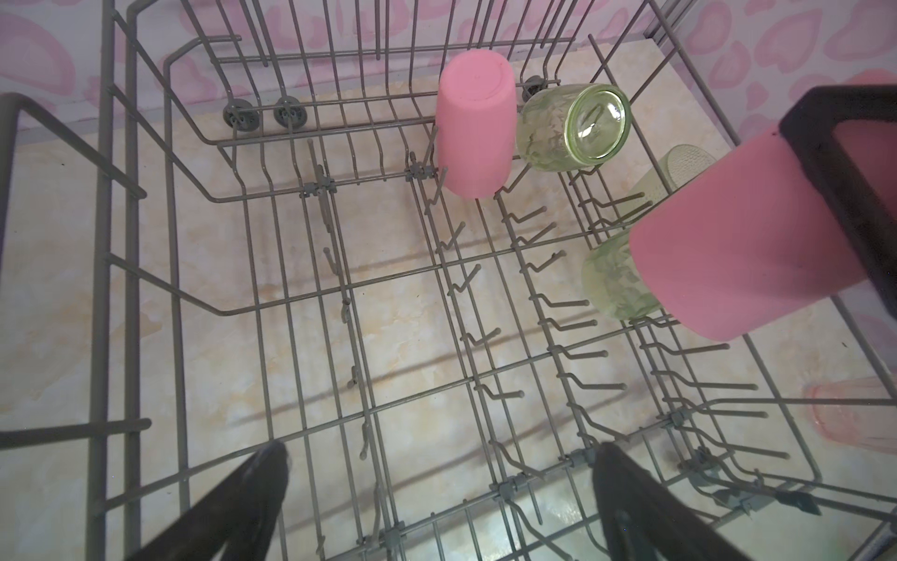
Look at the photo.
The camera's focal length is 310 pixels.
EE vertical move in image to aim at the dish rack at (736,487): Down.
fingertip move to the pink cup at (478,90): 3.6 cm to the right; 10.2 cm up; 21.7 cm forward.
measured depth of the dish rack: 26.8 cm.
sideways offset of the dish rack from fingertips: 26.0 cm to the right.
